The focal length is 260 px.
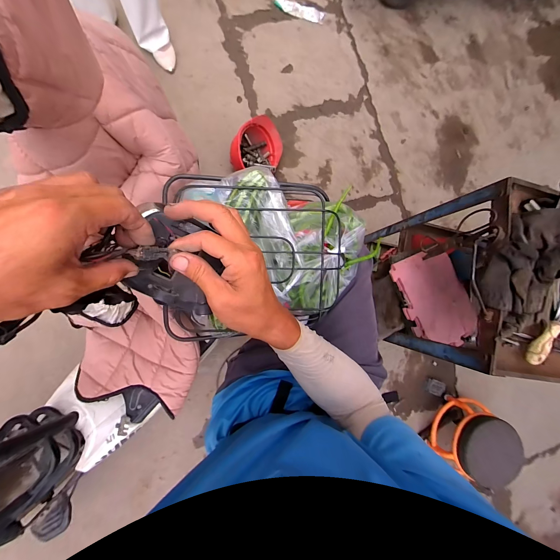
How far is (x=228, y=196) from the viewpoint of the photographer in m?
0.421

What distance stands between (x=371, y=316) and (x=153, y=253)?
1.565 feet

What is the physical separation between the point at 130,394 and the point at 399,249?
0.939 metres

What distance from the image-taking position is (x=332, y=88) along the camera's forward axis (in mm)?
1265

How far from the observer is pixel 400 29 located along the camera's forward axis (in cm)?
128.5

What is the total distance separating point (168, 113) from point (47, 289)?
2.175ft

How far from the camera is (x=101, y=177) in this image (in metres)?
0.414

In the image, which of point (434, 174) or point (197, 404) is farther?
point (434, 174)

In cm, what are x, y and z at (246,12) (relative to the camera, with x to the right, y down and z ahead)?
(-15.9, -126.5, 120.4)

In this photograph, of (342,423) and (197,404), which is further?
(197,404)

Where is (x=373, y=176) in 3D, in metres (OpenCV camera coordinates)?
(0.470, -0.520, 1.277)

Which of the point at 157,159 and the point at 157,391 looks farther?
the point at 157,391

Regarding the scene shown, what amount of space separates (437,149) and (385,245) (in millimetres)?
633

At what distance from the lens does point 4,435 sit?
603 millimetres

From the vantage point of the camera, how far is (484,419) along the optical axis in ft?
3.375

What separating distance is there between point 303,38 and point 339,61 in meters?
0.208

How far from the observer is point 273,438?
0.375 m

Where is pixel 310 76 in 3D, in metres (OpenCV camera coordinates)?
(0.152, -1.007, 1.263)

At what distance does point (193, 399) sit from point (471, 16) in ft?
7.689

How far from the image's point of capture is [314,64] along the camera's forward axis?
4.170ft

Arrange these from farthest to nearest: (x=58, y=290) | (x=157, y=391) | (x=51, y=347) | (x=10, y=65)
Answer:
(x=51, y=347)
(x=157, y=391)
(x=10, y=65)
(x=58, y=290)

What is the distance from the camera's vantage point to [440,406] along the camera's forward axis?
1207mm

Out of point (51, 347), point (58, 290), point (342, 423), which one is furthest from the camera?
point (51, 347)
